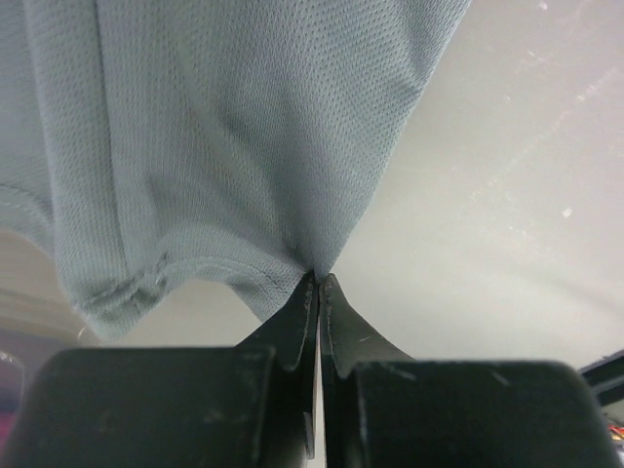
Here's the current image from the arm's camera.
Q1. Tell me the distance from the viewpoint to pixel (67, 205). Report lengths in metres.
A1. 0.129 m from the camera.

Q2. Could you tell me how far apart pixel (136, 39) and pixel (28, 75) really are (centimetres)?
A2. Roughly 3.5 cm in a straight line.

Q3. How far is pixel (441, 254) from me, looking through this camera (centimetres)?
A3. I'd estimate 17.4 cm.

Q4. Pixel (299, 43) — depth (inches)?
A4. 4.1 in or so.

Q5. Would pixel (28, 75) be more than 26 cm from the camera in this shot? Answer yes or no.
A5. no

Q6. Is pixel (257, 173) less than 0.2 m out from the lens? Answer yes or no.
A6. yes

